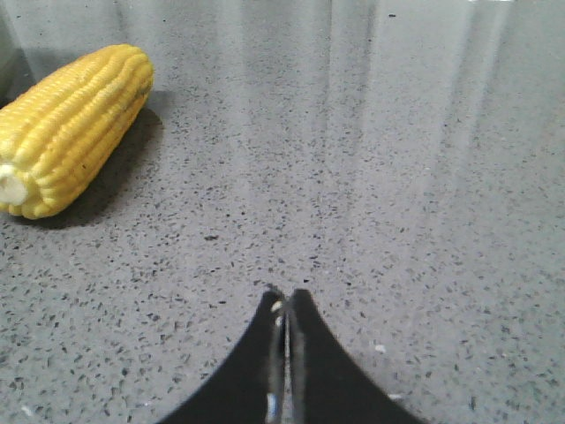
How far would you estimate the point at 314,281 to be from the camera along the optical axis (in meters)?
0.18

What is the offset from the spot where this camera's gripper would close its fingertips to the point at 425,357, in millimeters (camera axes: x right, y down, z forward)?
(48, 22, 35)

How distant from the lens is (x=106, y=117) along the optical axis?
0.740ft

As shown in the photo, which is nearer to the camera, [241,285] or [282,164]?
[241,285]

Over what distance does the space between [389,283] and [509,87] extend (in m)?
0.25

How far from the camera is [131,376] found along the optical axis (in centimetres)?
14.4

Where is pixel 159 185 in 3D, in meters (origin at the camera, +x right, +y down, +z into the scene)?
(-0.068, -0.009, 0.231)

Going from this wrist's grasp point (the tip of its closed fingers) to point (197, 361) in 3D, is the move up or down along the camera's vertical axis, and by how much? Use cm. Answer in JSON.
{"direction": "down", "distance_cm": 2.3}

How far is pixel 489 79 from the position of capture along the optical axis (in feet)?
1.20

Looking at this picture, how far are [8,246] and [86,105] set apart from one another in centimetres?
7.6

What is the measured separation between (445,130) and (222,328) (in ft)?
0.68

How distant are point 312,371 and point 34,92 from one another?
205mm

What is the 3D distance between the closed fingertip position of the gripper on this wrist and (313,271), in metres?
0.07

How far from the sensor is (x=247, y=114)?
11.95 inches

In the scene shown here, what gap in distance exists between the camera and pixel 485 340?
0.519 feet

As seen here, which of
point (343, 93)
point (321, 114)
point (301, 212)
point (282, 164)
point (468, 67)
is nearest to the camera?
point (301, 212)

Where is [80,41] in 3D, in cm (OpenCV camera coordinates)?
(-19.9, -15.6, 42.2)

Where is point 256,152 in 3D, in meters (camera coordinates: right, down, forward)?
(-0.018, -0.031, 0.261)

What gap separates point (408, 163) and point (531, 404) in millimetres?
145

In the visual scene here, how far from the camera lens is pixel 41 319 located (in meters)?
0.16

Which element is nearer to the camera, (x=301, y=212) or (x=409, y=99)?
(x=301, y=212)

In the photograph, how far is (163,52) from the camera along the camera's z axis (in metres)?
0.40

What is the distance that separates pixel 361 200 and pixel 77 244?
137 mm

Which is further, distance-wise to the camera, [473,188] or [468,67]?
[468,67]

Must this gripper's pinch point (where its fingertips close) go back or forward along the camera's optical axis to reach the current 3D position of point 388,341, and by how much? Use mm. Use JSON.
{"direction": "forward", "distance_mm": 39}

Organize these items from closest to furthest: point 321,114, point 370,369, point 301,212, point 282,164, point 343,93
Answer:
point 370,369 → point 301,212 → point 282,164 → point 321,114 → point 343,93

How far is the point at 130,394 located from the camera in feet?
0.46
